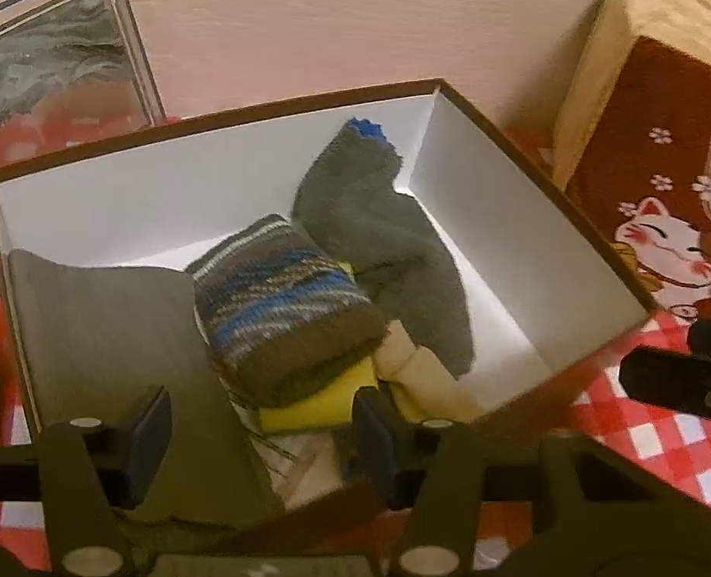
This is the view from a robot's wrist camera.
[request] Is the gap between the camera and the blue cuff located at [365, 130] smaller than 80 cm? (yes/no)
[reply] yes
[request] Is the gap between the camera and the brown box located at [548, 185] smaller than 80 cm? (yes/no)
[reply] yes
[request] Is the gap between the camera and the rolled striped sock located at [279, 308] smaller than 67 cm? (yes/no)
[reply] yes
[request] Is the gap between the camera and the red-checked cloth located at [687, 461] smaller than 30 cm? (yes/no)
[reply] no
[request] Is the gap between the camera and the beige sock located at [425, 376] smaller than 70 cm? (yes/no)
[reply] yes
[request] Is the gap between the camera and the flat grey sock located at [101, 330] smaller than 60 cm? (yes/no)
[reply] yes
